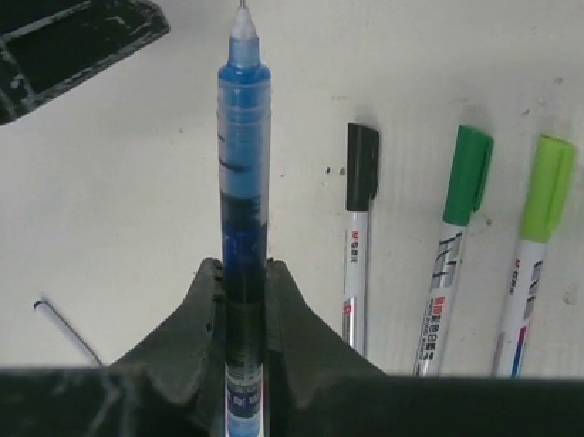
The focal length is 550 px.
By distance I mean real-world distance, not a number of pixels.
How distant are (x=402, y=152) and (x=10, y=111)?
0.548 feet

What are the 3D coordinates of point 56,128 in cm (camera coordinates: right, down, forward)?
(-17.3, -6.6, 39.2)

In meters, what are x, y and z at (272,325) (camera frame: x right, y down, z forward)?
(-0.004, 0.019, 0.098)

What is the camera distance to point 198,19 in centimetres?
31.6

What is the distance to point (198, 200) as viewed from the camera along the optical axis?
0.326 m

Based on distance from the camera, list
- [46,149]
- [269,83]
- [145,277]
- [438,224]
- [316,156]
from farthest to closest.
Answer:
[46,149], [145,277], [316,156], [438,224], [269,83]

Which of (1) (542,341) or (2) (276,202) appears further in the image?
(2) (276,202)

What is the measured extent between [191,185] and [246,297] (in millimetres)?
218

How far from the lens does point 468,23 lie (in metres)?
0.240

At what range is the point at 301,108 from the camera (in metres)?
0.285

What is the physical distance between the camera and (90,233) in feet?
1.246

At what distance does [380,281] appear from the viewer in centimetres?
27.0

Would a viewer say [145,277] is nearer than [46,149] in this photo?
Yes

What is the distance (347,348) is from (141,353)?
1.27 inches

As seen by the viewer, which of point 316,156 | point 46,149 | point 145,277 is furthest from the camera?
point 46,149

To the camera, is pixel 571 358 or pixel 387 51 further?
pixel 387 51

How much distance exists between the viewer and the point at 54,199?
399 mm

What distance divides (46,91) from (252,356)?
122 mm

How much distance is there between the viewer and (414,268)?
261mm

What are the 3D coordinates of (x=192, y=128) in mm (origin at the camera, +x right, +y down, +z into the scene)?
(-59, -54, 325)

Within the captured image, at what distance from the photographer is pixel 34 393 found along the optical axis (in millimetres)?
33

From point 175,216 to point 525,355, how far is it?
0.204 m

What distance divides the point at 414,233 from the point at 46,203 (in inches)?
11.11
